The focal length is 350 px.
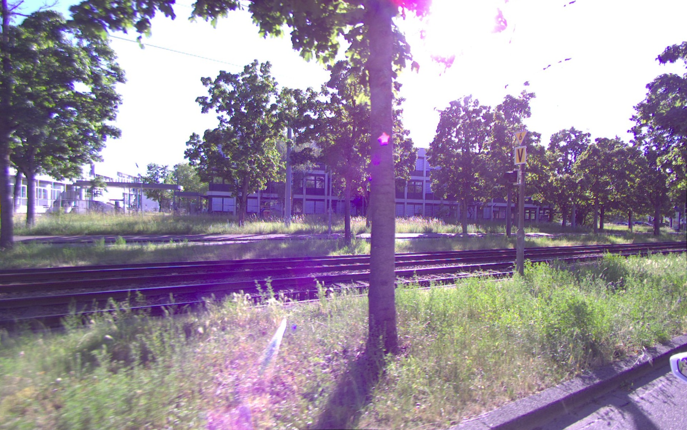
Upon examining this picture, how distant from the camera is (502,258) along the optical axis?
45.9 ft

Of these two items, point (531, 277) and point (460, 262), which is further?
point (460, 262)

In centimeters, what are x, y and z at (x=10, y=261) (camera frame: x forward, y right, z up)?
(941, -897, -112)

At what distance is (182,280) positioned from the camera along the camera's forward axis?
27.0ft

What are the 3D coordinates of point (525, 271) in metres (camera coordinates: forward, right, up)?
(7.96, 4.06, -1.16)

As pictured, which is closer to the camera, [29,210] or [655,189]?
[29,210]

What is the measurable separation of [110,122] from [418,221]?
97.7 feet

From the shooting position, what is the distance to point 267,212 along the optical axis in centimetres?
4515

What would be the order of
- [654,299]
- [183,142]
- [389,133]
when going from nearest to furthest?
[389,133]
[654,299]
[183,142]

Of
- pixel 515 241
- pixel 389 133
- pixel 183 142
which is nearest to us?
pixel 389 133

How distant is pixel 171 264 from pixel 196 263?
67cm

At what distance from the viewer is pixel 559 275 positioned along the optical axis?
7.59m

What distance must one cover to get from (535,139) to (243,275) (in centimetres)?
1931

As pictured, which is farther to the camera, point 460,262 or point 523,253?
point 523,253

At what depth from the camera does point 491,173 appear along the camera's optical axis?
21887mm

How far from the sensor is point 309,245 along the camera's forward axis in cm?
1475

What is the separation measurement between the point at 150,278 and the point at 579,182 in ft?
95.5

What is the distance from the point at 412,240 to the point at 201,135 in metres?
17.7

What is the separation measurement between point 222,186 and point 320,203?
1554 centimetres

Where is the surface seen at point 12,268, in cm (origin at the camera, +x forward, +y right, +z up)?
(895, -847, -124)

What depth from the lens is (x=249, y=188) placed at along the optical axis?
2737 cm

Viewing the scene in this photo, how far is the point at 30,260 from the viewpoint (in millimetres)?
9698

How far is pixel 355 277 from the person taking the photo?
935 centimetres
